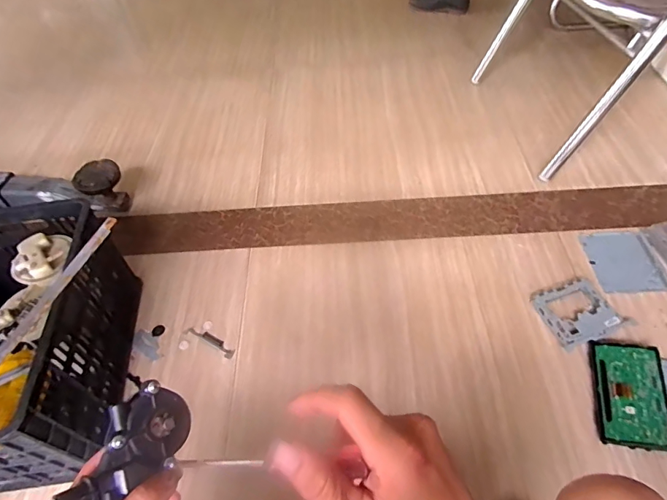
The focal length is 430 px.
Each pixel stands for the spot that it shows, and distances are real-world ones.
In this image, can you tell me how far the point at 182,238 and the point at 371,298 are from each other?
53.3cm

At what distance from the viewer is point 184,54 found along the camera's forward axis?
1.81 m

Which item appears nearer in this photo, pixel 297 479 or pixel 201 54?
pixel 297 479

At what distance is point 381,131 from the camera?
1.36 m

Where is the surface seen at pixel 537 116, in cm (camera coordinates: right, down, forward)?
(63.1, -41.2, 137.1)

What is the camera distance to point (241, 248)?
1.11m

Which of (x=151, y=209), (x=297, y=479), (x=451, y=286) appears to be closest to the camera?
(x=297, y=479)

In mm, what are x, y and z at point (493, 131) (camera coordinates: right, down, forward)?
(489, -362, 1348)

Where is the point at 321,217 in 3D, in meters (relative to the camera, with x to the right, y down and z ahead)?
(-0.033, -0.088, 1.175)

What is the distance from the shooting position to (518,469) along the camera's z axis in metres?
0.74

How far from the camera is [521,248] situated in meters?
1.07

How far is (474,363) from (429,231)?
0.38 metres

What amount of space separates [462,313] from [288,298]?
39.1cm

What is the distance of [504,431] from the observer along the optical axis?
78.2cm

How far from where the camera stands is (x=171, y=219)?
1.19 metres

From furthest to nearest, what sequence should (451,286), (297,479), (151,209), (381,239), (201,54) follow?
(201,54) → (151,209) → (381,239) → (451,286) → (297,479)

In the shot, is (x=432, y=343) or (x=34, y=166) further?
(x=34, y=166)

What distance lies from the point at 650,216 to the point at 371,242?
0.71 metres

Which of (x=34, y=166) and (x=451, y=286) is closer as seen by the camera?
(x=451, y=286)

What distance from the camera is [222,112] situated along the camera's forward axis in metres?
1.51

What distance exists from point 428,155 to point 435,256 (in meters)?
0.36

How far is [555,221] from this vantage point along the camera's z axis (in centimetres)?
112.6

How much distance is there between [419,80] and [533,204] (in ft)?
2.10
